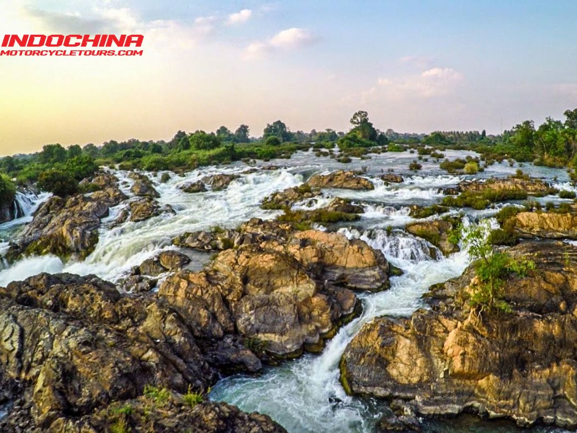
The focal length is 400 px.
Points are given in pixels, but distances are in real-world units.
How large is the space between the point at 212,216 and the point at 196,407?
87.1 feet

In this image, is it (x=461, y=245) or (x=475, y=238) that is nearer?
(x=475, y=238)

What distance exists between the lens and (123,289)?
2119 cm

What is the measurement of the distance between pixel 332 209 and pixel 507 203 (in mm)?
14092

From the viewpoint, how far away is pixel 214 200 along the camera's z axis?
4157 centimetres

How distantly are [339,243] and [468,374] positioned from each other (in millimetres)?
10634

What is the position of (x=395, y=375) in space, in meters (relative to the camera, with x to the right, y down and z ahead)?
(3.65, 5.39, 13.31)

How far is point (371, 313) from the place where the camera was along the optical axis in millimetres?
18045

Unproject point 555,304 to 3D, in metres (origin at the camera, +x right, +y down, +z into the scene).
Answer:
(10.61, 3.51, 15.31)

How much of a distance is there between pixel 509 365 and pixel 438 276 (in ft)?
29.7

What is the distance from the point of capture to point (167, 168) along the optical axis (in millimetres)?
66949

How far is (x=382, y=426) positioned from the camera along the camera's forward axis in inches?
476

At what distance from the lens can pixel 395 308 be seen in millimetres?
18341

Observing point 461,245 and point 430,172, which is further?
point 430,172

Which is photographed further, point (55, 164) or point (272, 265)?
point (55, 164)

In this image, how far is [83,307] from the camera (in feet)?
52.9

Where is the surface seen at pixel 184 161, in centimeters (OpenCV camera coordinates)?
(-1834, -983, 7113)

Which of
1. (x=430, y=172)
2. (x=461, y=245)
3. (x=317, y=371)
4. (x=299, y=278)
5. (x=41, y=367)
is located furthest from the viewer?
(x=430, y=172)

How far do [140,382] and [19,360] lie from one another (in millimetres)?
4737

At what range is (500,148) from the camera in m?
76.2

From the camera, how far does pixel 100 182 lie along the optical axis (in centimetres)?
4933

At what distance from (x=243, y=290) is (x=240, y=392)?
4.87 meters

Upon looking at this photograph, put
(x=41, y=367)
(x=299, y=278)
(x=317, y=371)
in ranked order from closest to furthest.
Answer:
(x=41, y=367) < (x=317, y=371) < (x=299, y=278)
